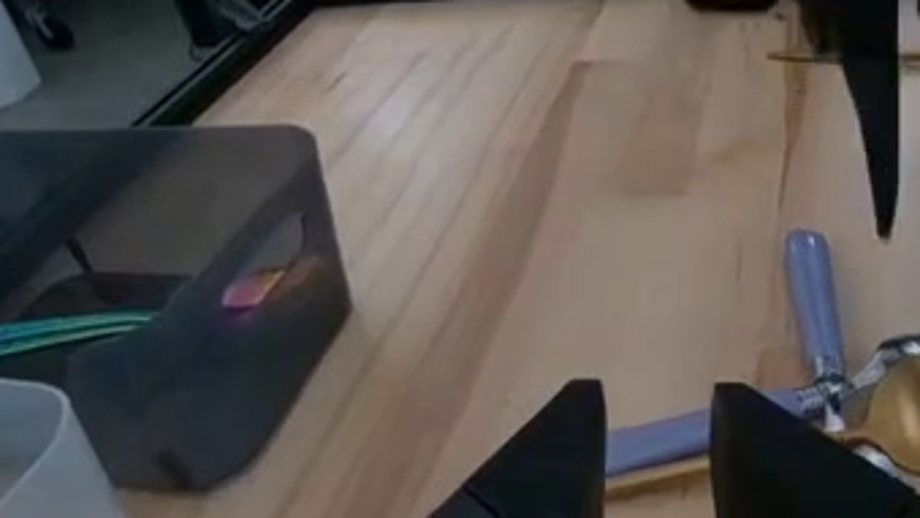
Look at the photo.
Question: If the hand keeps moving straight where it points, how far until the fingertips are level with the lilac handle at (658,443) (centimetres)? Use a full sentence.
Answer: The along-axis distance from the fingertips to the lilac handle at (658,443) works out to 17.7 cm.

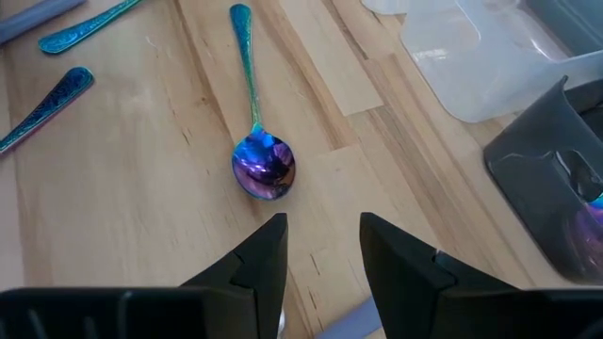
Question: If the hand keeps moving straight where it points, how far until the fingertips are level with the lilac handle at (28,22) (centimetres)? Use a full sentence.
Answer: The along-axis distance from the fingertips to the lilac handle at (28,22) works out to 17.1 cm.

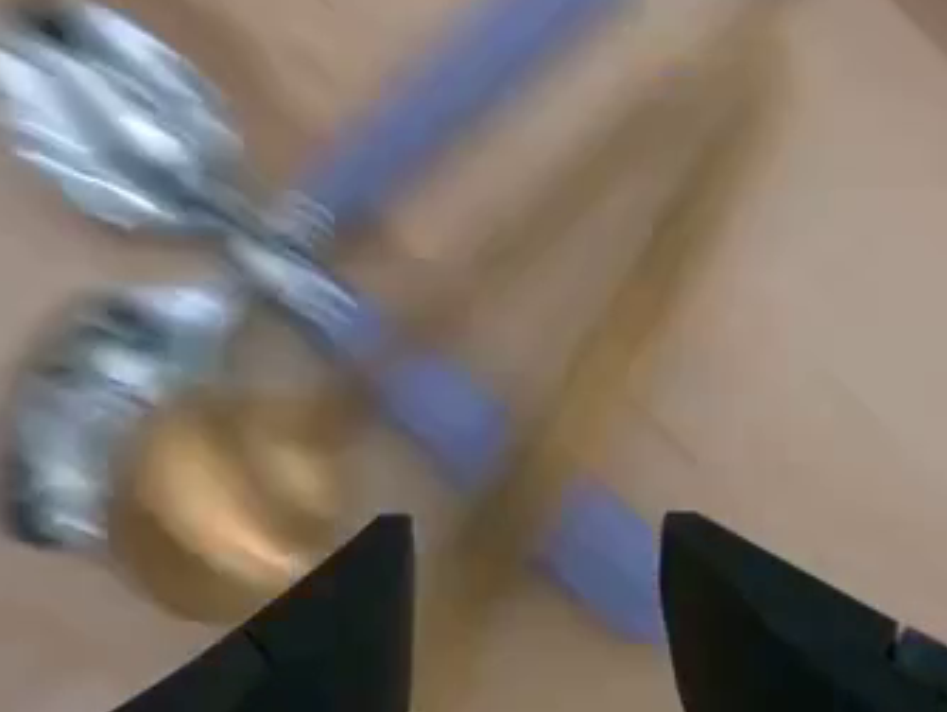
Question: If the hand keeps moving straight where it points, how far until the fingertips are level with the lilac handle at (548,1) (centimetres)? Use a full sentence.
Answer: The along-axis distance from the fingertips to the lilac handle at (548,1) works out to 10.4 cm.

